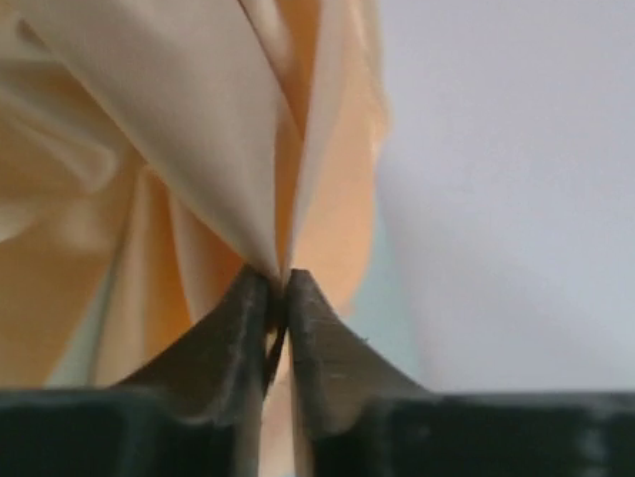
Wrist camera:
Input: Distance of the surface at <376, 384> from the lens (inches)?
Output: Its depth is about 3.2 in.
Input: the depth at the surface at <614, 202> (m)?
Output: About 0.305 m.
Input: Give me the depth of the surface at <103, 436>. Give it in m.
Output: 0.032 m from the camera.
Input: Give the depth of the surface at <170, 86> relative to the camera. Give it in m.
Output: Roughly 0.144 m.
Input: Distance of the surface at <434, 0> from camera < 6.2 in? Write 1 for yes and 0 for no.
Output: 0
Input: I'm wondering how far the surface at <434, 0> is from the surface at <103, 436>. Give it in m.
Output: That's roughly 0.265 m.
